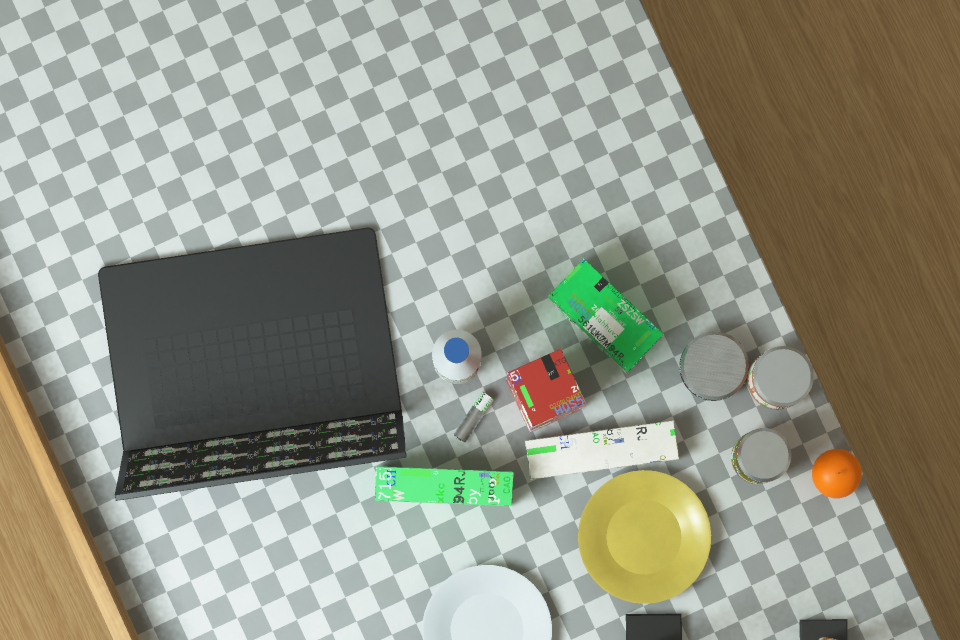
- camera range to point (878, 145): 5.59 m.
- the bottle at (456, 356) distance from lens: 4.69 m.
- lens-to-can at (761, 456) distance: 4.79 m.
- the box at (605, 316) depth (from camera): 4.84 m.
